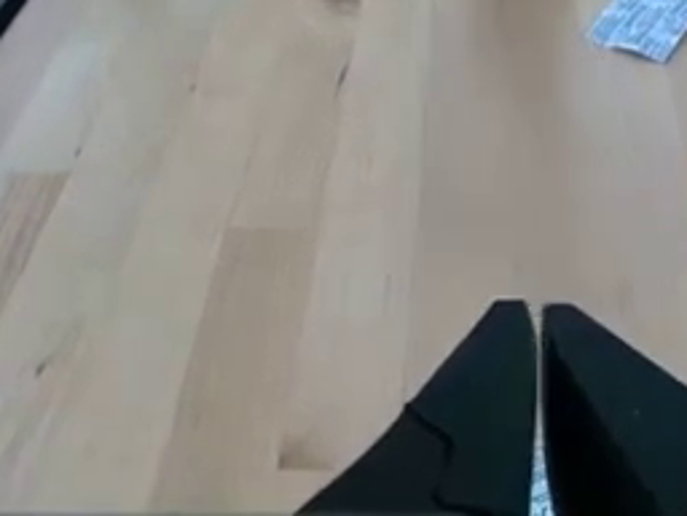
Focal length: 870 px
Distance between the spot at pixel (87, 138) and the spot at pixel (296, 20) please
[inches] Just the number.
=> 6
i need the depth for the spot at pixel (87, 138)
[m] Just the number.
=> 0.50
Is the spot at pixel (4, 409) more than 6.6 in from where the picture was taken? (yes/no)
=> Yes.
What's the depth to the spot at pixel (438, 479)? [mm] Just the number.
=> 65
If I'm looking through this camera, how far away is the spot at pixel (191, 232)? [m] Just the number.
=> 0.44
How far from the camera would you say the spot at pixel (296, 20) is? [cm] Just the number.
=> 56
